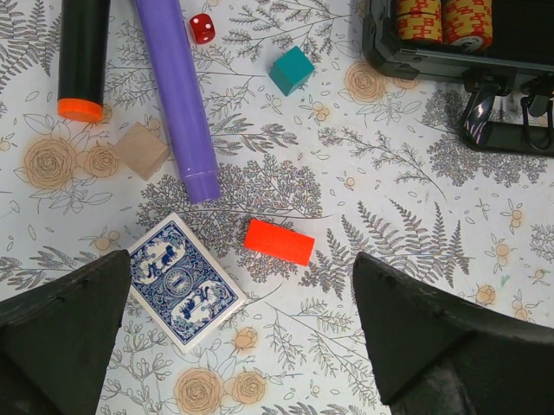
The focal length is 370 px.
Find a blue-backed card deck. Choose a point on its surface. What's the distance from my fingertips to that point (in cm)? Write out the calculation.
Where the fingertips would meet: at (238, 258), depth ~ 14.9 cm
Blue-backed card deck: at (190, 296), depth ~ 28.5 cm
Forward = object depth - fingertip depth = 28.5 - 14.9 = 13.6 cm
Right of the fingertips ~ -3.9 cm
Down from the fingertips ~ 4.6 cm
Total distance = sqrt(forward**2 + right**2 + down**2) = sqrt(13.6**2 + (-3.9)**2 + 4.6**2) = 14.9 cm
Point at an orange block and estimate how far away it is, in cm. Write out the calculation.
Position in the image: (271, 239)
Opposite edges: (248, 232), (311, 253)
Apparent size = sqrt((311 - 248)**2 + (253 - 232)**2) = 66 px
True size ~ 5.4 cm
Distance from the camera = focal length * true size / apparent size = 370 * 5.4 / 66 = 30.3 cm
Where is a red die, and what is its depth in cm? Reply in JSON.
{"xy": [202, 26], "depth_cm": 30.3}
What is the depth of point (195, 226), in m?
0.308
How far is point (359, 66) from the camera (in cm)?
33.5
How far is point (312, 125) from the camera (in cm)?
32.6
